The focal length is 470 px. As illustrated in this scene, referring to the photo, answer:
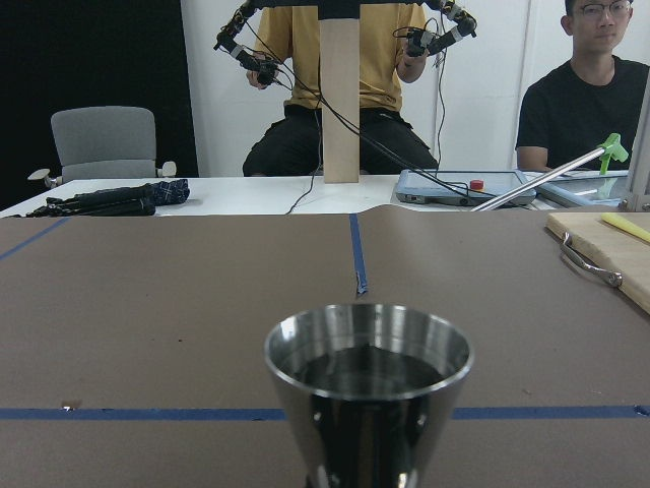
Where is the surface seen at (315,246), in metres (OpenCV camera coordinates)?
(-0.012, 0.000, 0.546)

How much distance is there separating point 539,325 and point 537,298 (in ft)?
0.16

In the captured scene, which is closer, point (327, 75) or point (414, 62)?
point (327, 75)

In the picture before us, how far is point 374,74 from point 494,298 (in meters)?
1.33

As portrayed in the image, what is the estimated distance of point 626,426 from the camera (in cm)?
26.9

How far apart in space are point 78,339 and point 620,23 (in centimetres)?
165.9

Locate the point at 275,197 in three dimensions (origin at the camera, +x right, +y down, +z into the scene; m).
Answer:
(-0.119, -0.117, 1.129)

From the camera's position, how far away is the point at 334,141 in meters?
1.22

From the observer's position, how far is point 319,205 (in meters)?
1.06

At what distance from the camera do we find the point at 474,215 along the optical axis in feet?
2.10

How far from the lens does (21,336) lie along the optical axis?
377 millimetres

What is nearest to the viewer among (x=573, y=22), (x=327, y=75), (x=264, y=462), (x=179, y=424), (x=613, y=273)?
(x=264, y=462)

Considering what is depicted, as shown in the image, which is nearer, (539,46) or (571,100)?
(571,100)

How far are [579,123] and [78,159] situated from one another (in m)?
2.05

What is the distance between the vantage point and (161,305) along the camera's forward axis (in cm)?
41.9

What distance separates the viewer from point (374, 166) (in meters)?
1.53

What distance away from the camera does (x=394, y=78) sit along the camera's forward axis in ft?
5.39

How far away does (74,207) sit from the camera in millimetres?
918

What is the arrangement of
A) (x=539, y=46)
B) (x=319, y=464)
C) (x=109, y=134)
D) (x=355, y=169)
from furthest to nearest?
(x=539, y=46), (x=109, y=134), (x=355, y=169), (x=319, y=464)

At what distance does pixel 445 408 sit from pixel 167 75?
7.576 feet

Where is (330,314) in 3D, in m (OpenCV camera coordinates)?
(0.003, 0.036, 0.253)

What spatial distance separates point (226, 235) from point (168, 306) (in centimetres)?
18.2

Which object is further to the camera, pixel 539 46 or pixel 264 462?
pixel 539 46
